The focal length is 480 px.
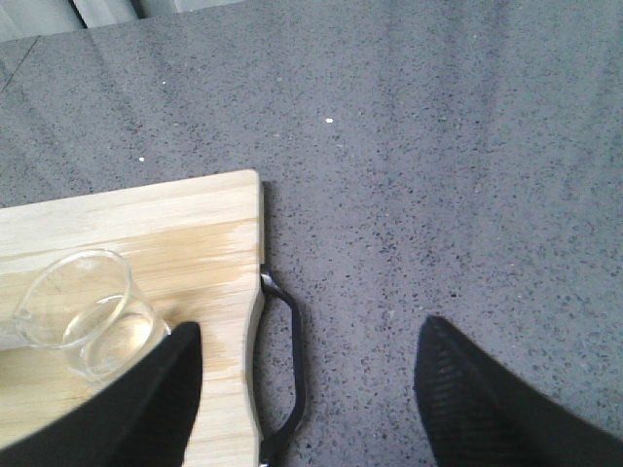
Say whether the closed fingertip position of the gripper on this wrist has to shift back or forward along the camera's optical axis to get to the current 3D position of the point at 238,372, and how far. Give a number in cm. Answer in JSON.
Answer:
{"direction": "forward", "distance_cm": 11.3}

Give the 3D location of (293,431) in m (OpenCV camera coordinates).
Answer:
(-0.010, 0.094, 0.217)

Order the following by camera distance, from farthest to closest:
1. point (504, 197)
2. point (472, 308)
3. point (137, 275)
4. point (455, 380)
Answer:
point (504, 197), point (137, 275), point (472, 308), point (455, 380)

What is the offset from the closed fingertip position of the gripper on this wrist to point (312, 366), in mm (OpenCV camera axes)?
(-2, 42, 129)

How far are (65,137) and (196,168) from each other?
0.142 meters

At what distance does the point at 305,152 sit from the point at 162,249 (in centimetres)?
13.1

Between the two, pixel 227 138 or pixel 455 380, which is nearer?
pixel 455 380

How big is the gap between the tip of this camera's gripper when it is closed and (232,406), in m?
0.121

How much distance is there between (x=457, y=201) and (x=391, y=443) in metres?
0.156

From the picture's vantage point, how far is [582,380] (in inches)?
8.81

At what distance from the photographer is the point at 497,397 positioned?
3.14 inches

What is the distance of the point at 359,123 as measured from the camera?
1.237 feet

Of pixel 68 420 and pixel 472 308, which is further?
pixel 472 308

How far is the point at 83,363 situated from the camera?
20.1 cm

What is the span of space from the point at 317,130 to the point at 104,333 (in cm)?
23.2

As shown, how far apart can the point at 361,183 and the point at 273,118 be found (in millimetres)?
112

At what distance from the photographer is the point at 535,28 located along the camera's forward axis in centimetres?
42.9

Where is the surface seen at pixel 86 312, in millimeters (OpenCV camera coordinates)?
(-118, 46, 248)

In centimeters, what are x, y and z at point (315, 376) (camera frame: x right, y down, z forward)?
(0.0, 7.8, 24.3)

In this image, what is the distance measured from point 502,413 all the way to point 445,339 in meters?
0.027

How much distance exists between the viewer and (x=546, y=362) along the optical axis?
0.761 feet

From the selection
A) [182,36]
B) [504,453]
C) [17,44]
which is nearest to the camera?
[504,453]

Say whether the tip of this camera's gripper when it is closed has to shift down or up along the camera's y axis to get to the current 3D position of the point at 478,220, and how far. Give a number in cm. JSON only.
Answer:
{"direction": "up", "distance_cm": 3.4}

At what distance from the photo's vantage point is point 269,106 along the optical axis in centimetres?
40.9

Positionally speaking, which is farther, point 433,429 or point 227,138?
point 227,138

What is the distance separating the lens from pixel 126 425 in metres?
0.072

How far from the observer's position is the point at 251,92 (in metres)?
0.427
